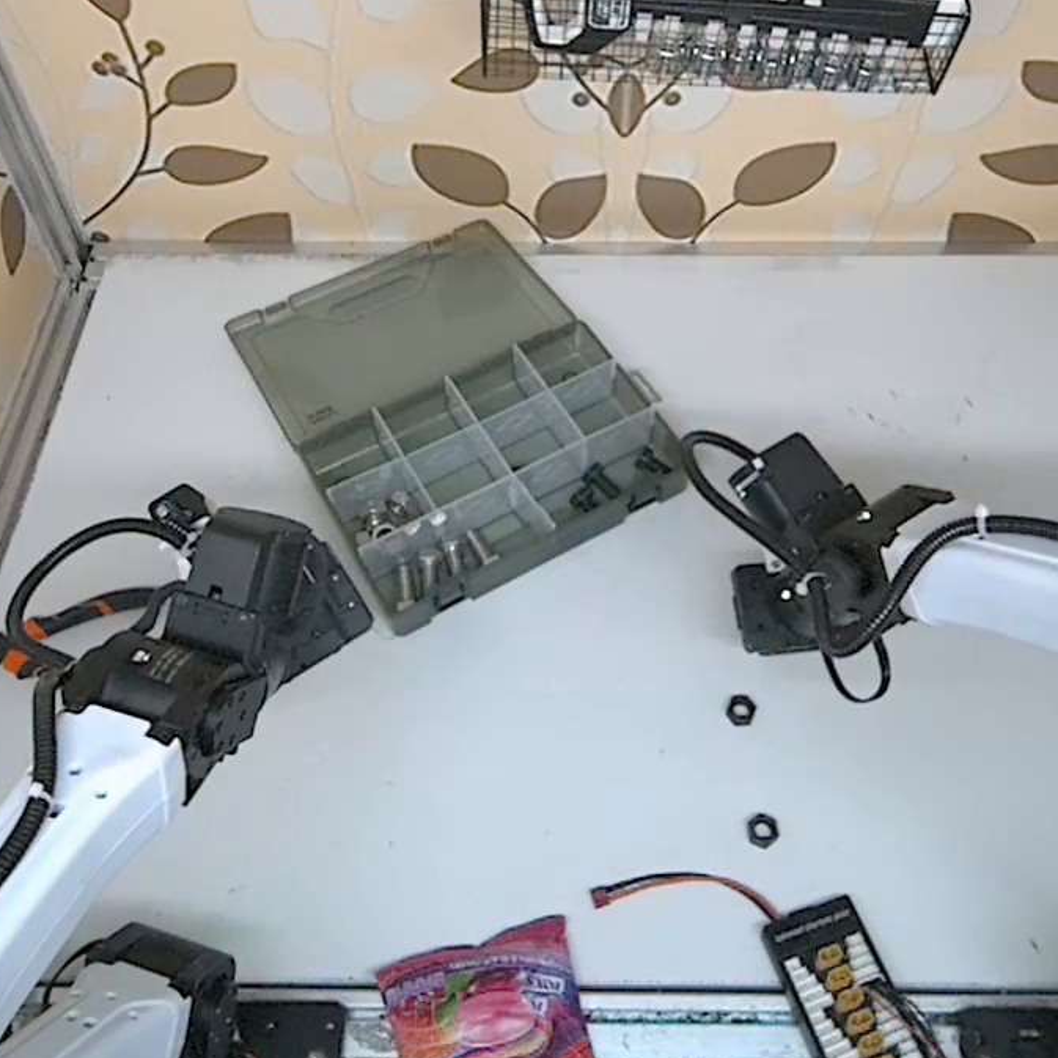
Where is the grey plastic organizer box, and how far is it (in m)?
(453, 418), 1.082 m
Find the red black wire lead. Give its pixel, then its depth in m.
(599, 893), 0.824 m
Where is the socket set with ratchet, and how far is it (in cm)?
(708, 11), 85.0 cm
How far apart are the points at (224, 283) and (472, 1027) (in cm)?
75.3
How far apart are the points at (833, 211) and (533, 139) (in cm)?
33.1
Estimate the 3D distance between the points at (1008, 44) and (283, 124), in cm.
69.1
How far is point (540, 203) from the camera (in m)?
1.22
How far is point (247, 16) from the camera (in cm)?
104.7
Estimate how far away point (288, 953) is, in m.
0.82
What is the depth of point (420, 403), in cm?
107.6
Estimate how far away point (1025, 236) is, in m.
1.26
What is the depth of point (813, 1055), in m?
0.76
